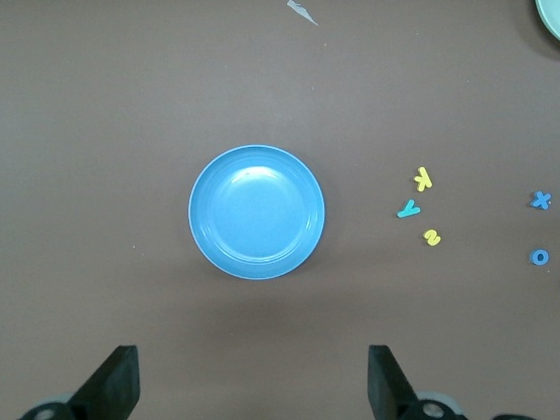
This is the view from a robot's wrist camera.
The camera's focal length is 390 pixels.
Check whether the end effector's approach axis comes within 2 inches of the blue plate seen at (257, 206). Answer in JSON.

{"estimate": true}

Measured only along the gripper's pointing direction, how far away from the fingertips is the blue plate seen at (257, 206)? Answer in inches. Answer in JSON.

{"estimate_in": 16.7}

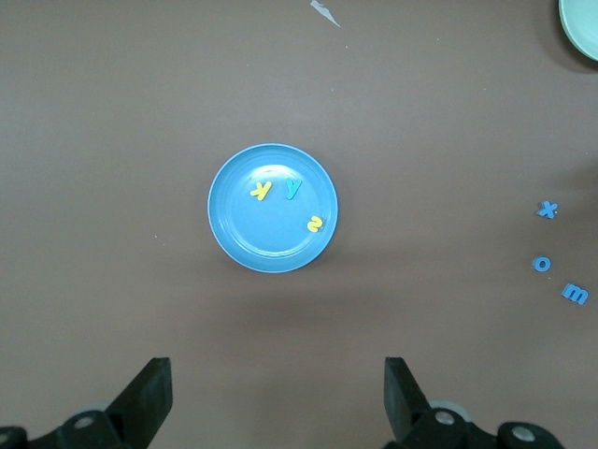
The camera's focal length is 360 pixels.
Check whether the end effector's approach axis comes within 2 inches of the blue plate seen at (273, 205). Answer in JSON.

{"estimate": false}

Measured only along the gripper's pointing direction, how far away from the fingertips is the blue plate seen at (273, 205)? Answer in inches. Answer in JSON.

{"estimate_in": 16.1}

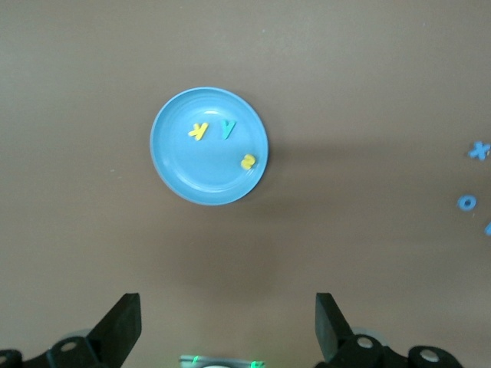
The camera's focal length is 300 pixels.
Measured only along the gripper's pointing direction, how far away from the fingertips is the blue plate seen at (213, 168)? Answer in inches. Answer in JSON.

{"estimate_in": 14.2}

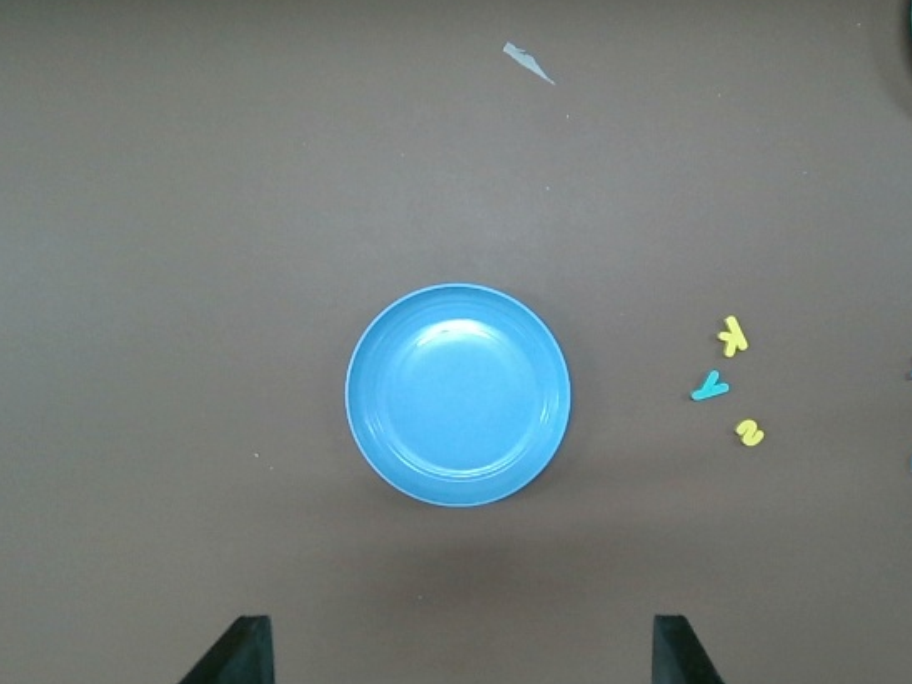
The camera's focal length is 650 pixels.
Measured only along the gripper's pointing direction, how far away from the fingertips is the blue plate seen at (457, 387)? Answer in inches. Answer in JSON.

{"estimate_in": 16.7}

